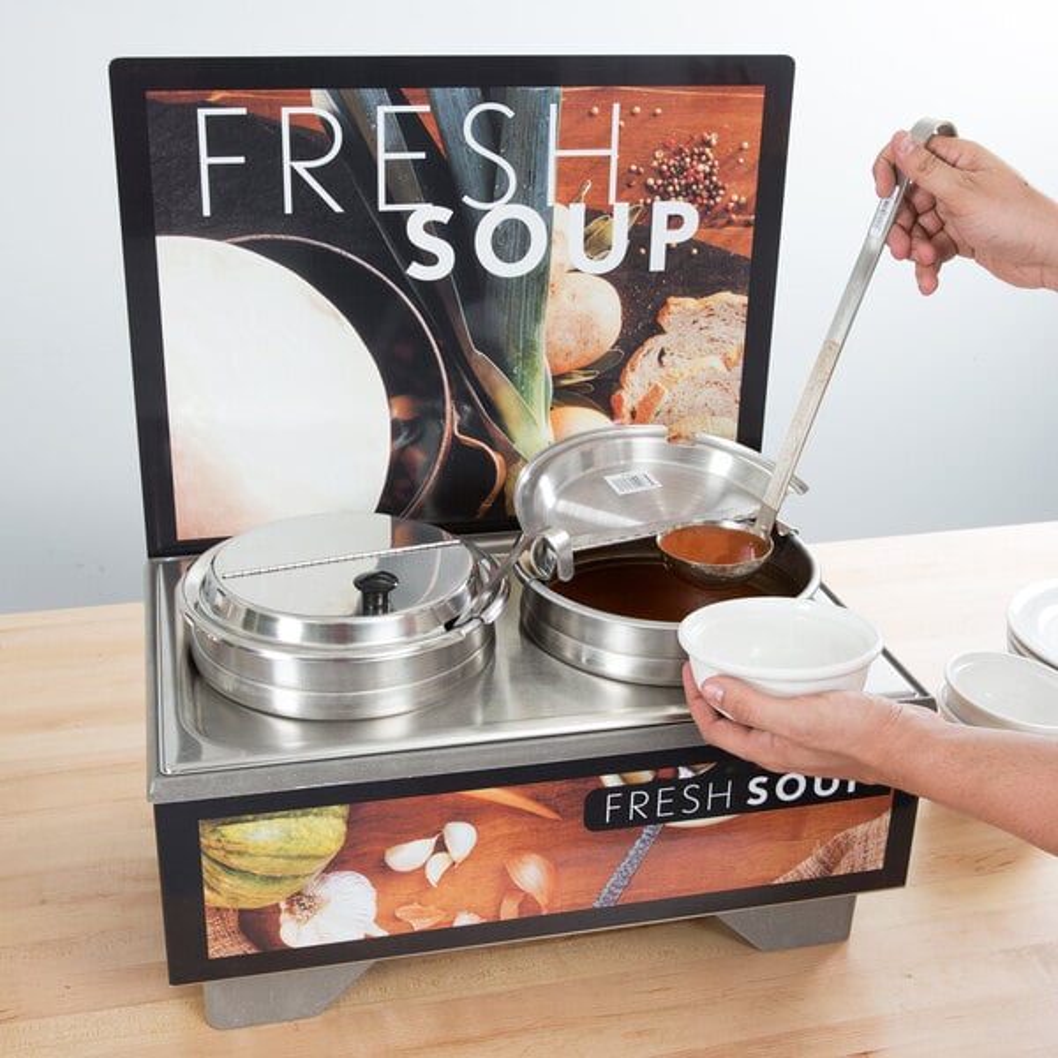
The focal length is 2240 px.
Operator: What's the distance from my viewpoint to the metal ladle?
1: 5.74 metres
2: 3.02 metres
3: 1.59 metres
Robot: 3: 1.59 metres
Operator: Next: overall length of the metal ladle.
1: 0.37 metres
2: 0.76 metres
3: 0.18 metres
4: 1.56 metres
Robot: 1: 0.37 metres
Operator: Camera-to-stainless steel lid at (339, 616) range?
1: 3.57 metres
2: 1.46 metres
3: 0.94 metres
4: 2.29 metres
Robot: 2: 1.46 metres
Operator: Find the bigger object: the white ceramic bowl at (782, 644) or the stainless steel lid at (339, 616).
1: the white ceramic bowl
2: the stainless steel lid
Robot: 2: the stainless steel lid
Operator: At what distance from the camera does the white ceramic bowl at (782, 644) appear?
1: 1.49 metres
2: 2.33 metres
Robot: 1: 1.49 metres
